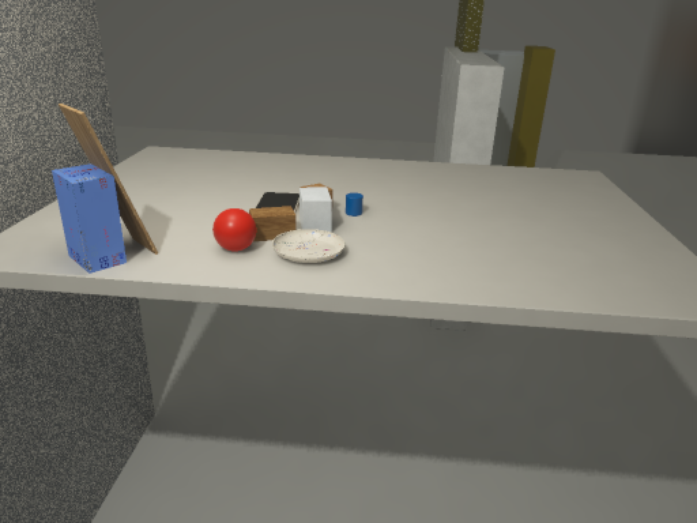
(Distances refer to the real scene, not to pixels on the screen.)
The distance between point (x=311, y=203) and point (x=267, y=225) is 0.08 m.
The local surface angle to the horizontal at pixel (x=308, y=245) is 1 deg.
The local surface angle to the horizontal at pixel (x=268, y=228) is 90 deg.
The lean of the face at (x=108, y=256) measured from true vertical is 0 deg.
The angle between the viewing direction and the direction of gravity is 65 deg.
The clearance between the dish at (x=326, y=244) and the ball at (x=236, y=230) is 0.03 m.
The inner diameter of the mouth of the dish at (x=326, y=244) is 0.11 m.
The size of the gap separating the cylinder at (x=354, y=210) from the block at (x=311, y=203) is 0.04 m.
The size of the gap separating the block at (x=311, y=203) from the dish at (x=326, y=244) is 0.02 m.
